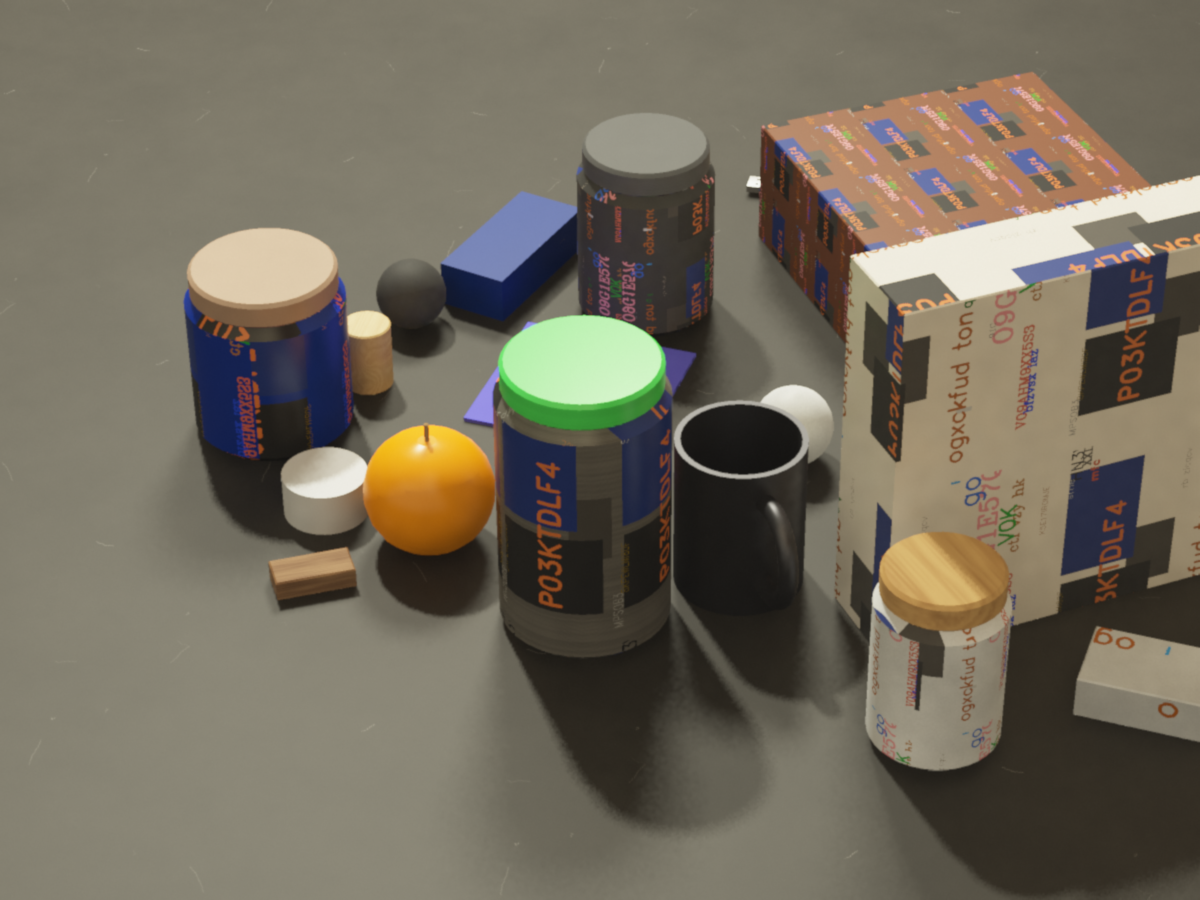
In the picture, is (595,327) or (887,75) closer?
(595,327)

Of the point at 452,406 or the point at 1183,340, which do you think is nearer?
the point at 1183,340

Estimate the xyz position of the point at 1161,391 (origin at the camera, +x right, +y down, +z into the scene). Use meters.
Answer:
(0.270, -0.028, 1.468)

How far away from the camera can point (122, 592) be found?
1.55m

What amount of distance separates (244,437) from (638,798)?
0.34 m

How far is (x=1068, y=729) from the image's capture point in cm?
145.5

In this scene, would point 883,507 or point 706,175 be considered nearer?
point 883,507

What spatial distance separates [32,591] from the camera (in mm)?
1547

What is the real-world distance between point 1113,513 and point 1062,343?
0.12 metres

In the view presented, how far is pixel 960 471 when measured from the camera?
144.6 cm

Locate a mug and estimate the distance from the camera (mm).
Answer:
(739,515), 1490 mm

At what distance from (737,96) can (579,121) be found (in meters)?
0.11

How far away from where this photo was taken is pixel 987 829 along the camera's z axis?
139.9cm

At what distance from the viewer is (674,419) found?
5.468ft

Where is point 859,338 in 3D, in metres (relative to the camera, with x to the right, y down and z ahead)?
(0.122, -0.052, 1.433)

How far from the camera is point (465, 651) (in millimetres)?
1506

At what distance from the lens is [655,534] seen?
1.47 metres

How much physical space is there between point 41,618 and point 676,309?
409 millimetres
